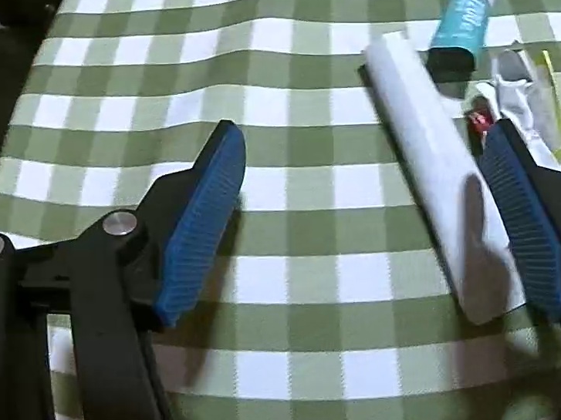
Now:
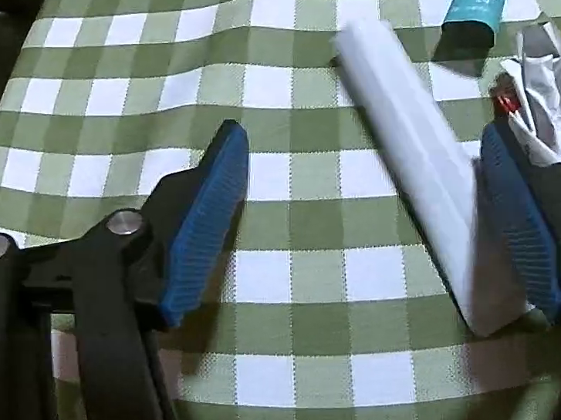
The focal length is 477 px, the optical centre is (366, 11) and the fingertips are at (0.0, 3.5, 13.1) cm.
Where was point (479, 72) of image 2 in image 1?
[462, 94]
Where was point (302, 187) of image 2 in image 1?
[297, 199]
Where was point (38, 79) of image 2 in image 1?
[50, 96]
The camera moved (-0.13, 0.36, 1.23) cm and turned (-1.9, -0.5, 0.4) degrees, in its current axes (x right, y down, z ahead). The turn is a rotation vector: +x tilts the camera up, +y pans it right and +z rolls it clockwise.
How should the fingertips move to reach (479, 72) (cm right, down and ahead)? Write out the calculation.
Same point in image 1: (462, 94)
Lens distortion: small
Without the rotation = (462, 94) rotated by (1.9, 0.5, -0.4) degrees = (466, 77)
Shift in x = 466 - 479 = -13 px
Pixels from centre = 466 - 366 = 100 px
Depth = (focal length * move right - pixels from centre * move ahead) / shift = (477 * (-0.13) - 100 * 1.23) / (-13) = (-62.01 - 123) / (-13) = -185.01 / (-13) = 14.2 cm
Right of the camera = (x - centre x) * depth / focal length = (479 - 366) * 14.2 / 477 = 3.4 cm
Down from the camera = (y - centre y) * depth / focal length = (72 - 11) * 14.2 / 477 = 1.8 cm
From the fingertips = (right, down, depth) - fingertips = (3.4, 1.8, 14.2) - (0.0, 3.5, 13.1) = (3.4, -1.7, 1.1) cm
If I closed now, would that point be between the fingertips? maybe
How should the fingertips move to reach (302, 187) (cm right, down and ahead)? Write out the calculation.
Same point in image 1: (297, 199)
Lens distortion: too large to triangulate
Depth by eye: about 12.2 cm
Right of the camera: about -1.8 cm
Down from the camera: about 4.8 cm
From the fingertips = (right, down, depth) - fingertips = (-1.8, 4.8, 12.2) - (0.0, 3.5, 13.1) = (-1.8, 1.3, -0.9) cm
If I closed now, would that point be between the fingertips? maybe
